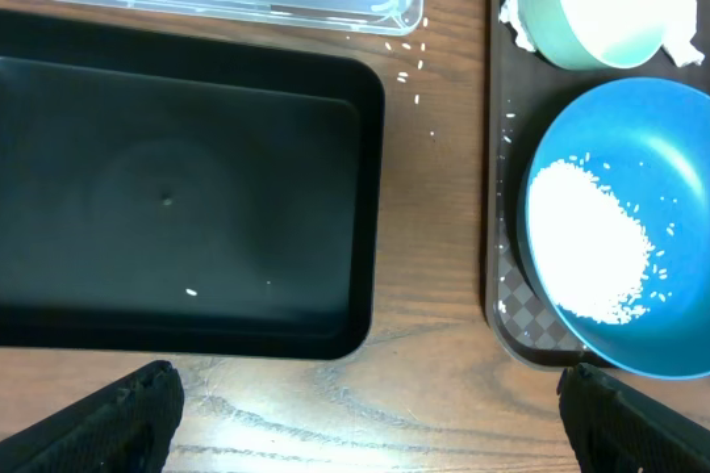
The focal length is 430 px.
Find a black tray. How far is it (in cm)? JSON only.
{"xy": [166, 157], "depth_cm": 27.6}
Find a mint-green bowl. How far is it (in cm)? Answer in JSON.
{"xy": [613, 25], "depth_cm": 33.5}
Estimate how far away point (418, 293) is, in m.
0.29
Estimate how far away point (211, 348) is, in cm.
25.8
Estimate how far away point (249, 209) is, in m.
0.28
